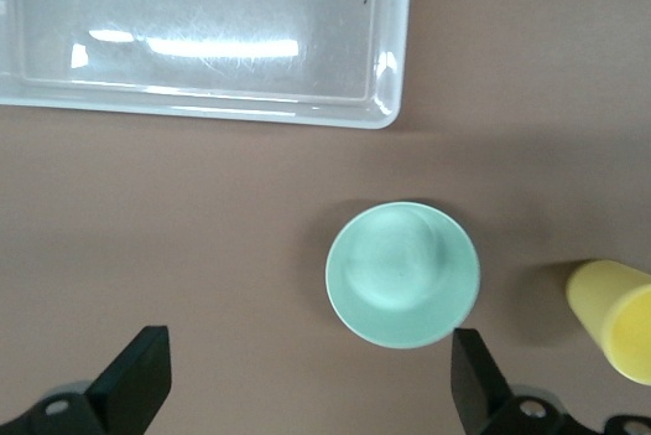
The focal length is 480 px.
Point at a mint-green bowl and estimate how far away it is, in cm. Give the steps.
Location: (401, 265)
Edges: (326, 275), (479, 275)
Apparent size = 479 - 326 = 153 px
Physical size ≈ 12.5 cm
Depth = focal length · physical size / apparent size = 480 · 12.5 / 153 = 39.2 cm
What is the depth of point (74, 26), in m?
0.388
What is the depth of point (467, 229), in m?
0.415
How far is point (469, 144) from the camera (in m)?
0.402
